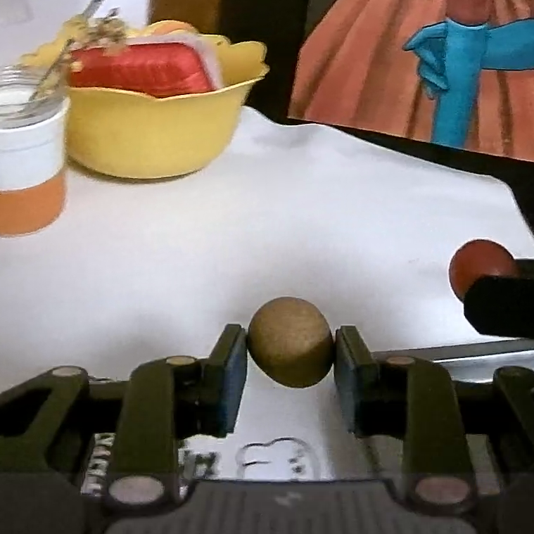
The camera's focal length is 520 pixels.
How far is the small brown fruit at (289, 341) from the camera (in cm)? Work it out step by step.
True size ≈ 2.8 cm
Edges: (286, 387), (293, 297)
Size in the image = √((293 - 286)² + (387 - 297)²) = 90 px
Depth = focal length · true size / size in the image = 520 · 2.8 / 90 = 16.2 cm
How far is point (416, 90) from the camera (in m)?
0.82
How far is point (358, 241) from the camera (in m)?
0.43
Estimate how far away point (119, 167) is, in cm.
41.8
